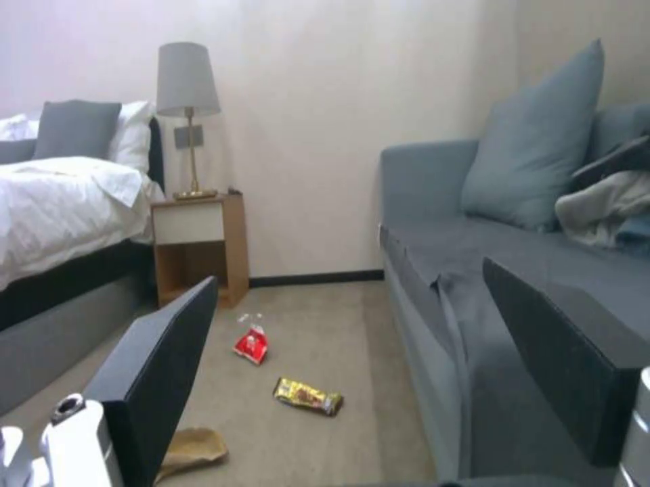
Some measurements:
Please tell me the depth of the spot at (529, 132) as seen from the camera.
The camera is 119 centimeters from the spot at (529, 132).
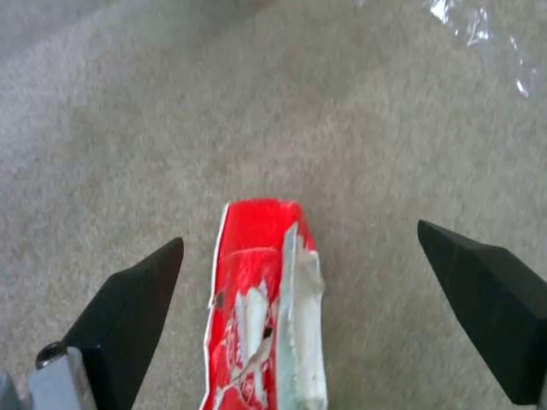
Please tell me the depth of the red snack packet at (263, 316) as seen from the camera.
The camera is 18 centimeters from the red snack packet at (263, 316).
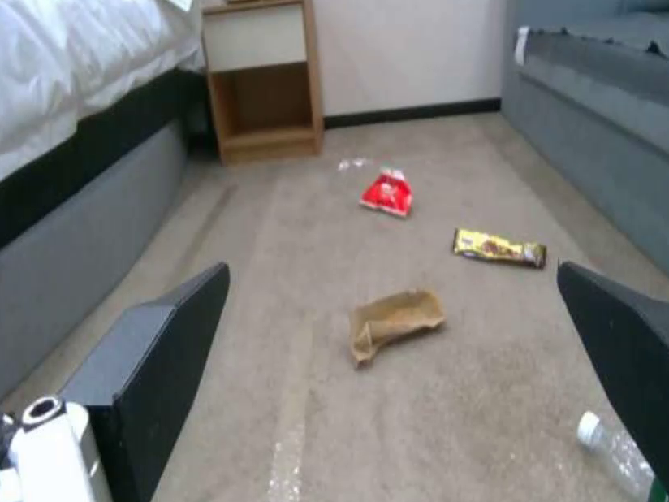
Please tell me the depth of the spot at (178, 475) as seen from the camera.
The camera is 57 centimeters from the spot at (178, 475).
